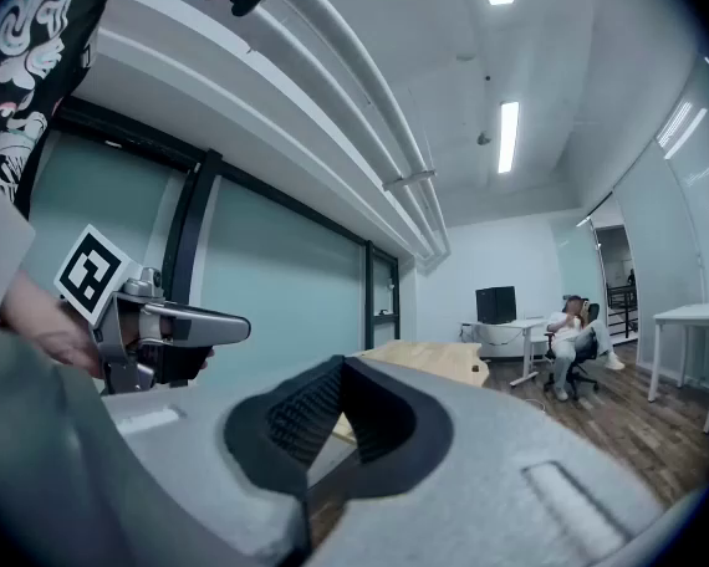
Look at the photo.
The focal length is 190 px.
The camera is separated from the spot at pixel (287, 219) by 1.26 m.
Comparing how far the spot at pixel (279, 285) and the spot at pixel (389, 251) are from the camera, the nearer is the spot at pixel (279, 285).
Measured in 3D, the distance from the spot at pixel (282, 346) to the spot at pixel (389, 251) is 1.88 m.
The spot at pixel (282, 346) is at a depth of 1.18 m.
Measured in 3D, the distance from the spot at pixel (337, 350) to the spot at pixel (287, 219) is 1.20 m.
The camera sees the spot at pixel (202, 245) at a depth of 0.77 m.
